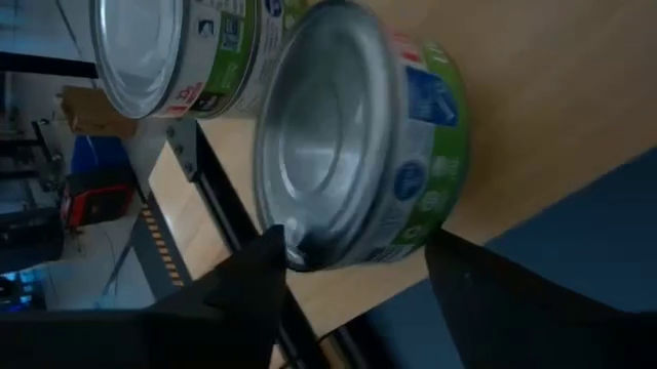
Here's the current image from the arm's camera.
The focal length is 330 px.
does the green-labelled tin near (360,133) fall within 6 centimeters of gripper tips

Yep.

